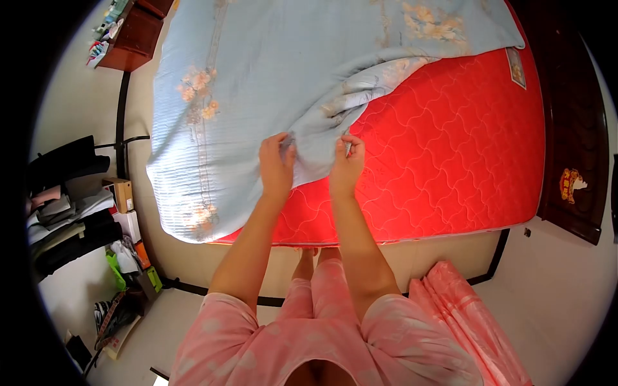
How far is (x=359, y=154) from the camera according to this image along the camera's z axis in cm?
38.5

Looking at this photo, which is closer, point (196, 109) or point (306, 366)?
point (306, 366)

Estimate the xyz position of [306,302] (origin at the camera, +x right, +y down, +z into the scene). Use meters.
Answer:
(-0.079, 0.396, 0.684)

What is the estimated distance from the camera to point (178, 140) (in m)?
0.590

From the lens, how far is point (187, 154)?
62.7 cm

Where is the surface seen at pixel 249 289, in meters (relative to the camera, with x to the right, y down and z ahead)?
(-0.144, 0.168, 0.321)

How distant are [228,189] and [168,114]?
455mm

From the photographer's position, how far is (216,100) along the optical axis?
56.7 cm

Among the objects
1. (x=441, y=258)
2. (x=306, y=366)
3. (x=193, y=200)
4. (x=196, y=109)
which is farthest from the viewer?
(x=441, y=258)

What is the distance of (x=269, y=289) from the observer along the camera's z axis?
129.3cm

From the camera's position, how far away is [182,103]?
57.0 centimetres

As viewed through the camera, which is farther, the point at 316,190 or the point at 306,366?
the point at 316,190

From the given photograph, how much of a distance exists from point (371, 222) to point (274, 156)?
476 mm

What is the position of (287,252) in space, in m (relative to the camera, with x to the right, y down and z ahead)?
(-0.262, 0.349, 1.251)

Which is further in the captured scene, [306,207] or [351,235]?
[306,207]

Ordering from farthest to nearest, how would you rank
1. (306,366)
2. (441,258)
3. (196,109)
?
(441,258)
(196,109)
(306,366)

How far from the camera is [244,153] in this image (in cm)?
64.6

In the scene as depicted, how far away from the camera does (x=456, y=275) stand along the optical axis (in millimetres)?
1036

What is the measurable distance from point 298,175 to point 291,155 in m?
0.105

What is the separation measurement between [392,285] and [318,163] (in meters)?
0.292

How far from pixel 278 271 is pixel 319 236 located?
71.2 centimetres

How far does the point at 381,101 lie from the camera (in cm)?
61.8

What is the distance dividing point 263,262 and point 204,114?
582mm
